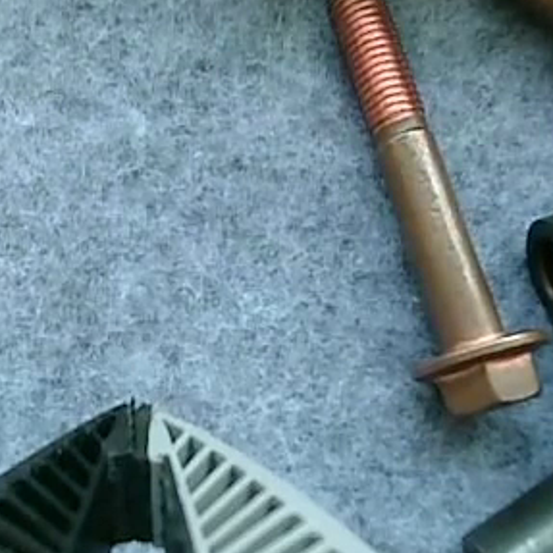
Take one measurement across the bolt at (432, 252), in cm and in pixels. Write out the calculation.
Physical size ≈ 6.0 cm
Opposite edges: (341, 51), (502, 404)
Apparent size = √((502 - 341)² + (404 - 51)²) = 388 px
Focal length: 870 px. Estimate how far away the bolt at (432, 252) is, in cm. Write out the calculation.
Distance from the camera = focal length · physical size / apparent size = 870 · 6.0 / 388 = 13.5 cm
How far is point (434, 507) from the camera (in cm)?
13.0
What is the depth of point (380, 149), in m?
0.134
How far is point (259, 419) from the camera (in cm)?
13.3
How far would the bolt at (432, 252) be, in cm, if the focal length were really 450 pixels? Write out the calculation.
Distance from the camera = focal length · physical size / apparent size = 450 · 6.0 / 388 = 7.0 cm
